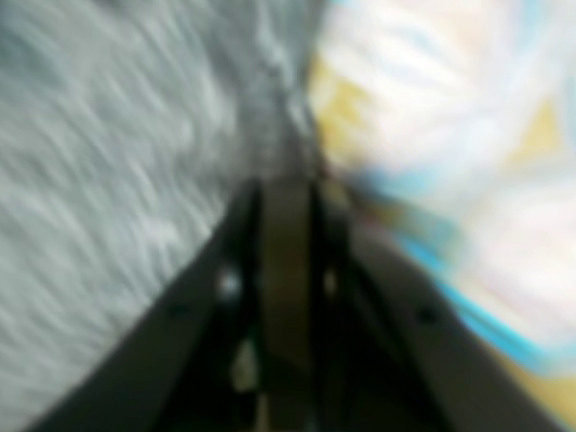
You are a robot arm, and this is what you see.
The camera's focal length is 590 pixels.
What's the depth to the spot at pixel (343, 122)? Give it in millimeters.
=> 121 millimeters
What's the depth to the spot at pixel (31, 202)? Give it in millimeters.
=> 135 millimeters
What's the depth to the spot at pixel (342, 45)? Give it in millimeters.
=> 121 millimeters
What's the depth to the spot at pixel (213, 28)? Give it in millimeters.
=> 125 millimeters
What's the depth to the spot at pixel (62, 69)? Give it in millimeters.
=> 135 millimeters
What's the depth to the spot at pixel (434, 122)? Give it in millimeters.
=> 118 millimeters
